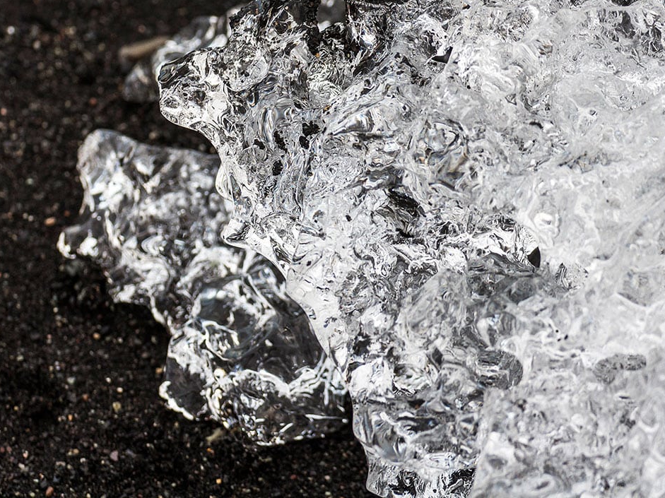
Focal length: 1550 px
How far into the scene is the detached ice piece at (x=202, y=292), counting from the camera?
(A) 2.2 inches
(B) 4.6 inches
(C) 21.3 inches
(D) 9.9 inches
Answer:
C
